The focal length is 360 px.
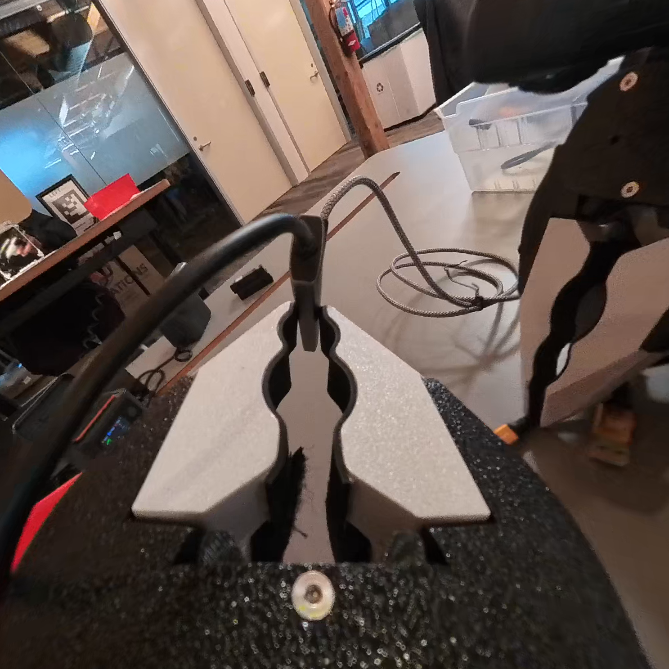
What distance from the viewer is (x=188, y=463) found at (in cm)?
7.0

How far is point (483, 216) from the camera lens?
1.309 feet

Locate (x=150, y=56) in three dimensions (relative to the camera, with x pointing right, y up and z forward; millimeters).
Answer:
(-1743, 2622, 3364)

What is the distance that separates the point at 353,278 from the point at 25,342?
1814 mm

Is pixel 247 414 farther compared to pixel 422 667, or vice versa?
pixel 247 414

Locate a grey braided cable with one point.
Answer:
(415, 272)

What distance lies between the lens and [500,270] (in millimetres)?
317

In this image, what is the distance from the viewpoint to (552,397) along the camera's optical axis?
182mm

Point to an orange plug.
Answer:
[505, 433]

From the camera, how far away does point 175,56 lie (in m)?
3.513

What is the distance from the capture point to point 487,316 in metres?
0.281

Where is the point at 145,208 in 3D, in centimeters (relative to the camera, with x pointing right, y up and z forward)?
(-82.1, 54.3, 152.2)

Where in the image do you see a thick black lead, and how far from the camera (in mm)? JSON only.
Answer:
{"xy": [101, 361], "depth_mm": 53}

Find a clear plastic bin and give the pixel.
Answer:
[480,136]

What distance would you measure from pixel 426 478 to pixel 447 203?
45.6cm

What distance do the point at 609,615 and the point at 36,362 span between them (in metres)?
2.159

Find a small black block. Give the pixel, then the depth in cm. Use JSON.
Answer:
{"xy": [249, 281], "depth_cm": 52.6}

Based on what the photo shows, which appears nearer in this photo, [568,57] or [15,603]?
[15,603]

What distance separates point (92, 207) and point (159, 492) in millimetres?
2160

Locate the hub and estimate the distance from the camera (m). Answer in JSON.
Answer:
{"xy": [308, 286], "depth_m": 0.112}

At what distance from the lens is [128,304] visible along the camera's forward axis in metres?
3.552

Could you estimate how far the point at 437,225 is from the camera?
16.97 inches
